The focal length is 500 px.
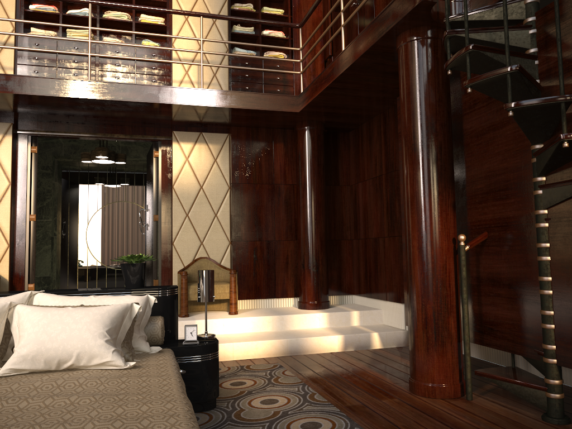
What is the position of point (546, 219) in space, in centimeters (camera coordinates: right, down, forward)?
(130, 3, 247)

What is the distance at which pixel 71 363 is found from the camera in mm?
2008

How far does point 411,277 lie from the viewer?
2985mm

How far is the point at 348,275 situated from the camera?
18.0 ft

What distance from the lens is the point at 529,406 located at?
8.73 ft

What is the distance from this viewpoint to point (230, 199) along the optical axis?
525cm

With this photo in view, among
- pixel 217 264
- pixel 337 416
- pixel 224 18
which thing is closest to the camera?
pixel 337 416

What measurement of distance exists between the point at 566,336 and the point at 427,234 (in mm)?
884

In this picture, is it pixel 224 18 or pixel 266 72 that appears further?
pixel 266 72

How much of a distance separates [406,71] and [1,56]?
155 inches

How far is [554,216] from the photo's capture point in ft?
7.99

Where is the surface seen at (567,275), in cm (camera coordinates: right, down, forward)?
(134, 29, 236)

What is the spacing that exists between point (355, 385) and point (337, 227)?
99.8 inches

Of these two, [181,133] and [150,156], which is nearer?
[181,133]

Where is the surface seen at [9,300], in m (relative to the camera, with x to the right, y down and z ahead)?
(-1.37, 0.43, 2.45)

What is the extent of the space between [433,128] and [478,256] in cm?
82

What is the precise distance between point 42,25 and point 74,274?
3.09 m

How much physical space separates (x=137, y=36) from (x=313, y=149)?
7.80ft

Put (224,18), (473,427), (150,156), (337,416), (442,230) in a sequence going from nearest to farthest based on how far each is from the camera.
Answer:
(473,427) → (337,416) → (442,230) → (224,18) → (150,156)

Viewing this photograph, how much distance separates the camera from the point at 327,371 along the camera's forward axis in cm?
355

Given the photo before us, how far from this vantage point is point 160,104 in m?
4.45

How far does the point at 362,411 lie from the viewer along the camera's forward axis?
2641 mm

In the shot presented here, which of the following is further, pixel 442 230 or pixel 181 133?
pixel 181 133
